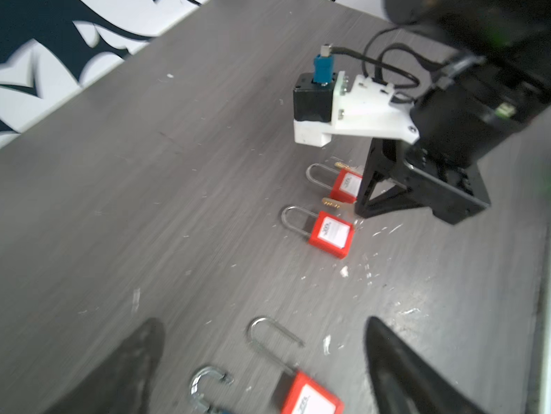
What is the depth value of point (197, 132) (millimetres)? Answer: about 365 mm
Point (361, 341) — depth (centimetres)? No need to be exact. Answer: about 26 cm
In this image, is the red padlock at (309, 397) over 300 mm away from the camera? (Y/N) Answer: N
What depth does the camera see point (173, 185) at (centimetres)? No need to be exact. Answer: about 32 cm
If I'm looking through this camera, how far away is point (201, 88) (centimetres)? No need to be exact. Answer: about 41 cm
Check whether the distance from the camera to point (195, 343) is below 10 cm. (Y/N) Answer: N
